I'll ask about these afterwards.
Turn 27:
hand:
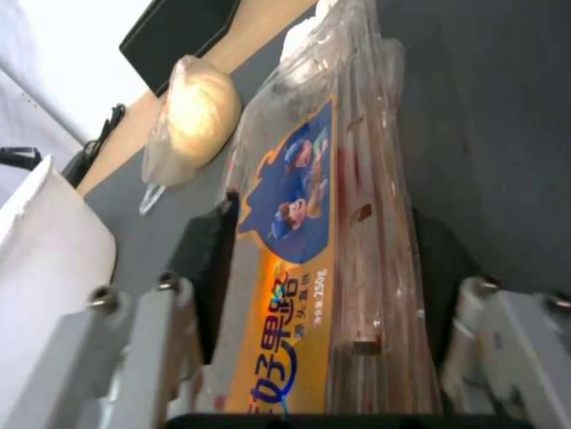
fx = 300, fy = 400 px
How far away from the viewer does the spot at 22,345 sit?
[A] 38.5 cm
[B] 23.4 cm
B
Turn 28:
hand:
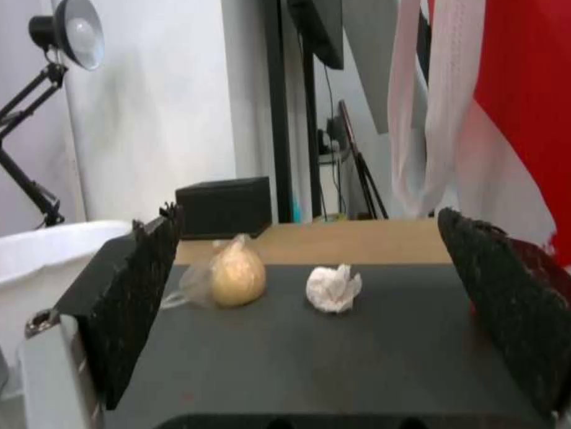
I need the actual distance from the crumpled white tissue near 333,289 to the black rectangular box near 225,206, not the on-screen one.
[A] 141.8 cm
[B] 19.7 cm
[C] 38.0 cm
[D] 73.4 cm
C
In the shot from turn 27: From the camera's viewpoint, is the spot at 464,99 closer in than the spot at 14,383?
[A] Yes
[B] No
A
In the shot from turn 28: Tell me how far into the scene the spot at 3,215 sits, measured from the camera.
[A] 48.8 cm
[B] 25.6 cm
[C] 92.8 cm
C
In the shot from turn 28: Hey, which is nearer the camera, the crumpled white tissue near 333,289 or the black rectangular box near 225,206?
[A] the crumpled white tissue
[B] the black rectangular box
A
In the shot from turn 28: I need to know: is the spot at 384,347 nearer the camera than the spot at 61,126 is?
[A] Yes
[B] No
A
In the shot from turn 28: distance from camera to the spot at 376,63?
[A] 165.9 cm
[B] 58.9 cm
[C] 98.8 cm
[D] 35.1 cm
A
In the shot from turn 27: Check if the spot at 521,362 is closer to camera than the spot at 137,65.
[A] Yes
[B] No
A
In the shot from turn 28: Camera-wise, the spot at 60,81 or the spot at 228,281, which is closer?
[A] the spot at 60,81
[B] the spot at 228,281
B
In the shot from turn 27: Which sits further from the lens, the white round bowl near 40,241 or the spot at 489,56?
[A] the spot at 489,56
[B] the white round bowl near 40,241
B
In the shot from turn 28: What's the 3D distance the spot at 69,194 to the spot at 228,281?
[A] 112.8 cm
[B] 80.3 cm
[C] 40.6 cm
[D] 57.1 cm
B
